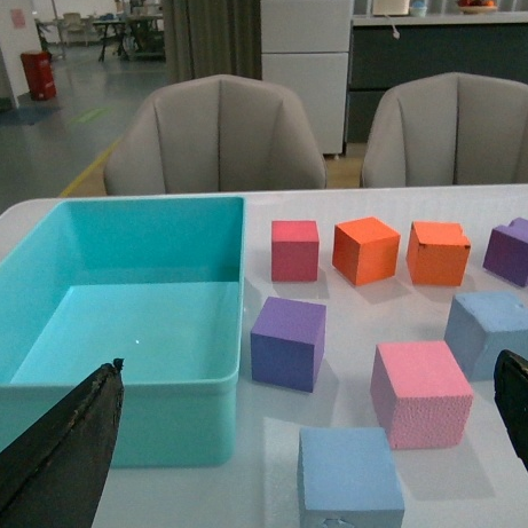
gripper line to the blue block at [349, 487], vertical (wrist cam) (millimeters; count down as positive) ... 193
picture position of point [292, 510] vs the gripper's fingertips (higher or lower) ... lower
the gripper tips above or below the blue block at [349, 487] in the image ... above
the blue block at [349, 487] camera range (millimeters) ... 281
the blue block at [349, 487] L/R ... right
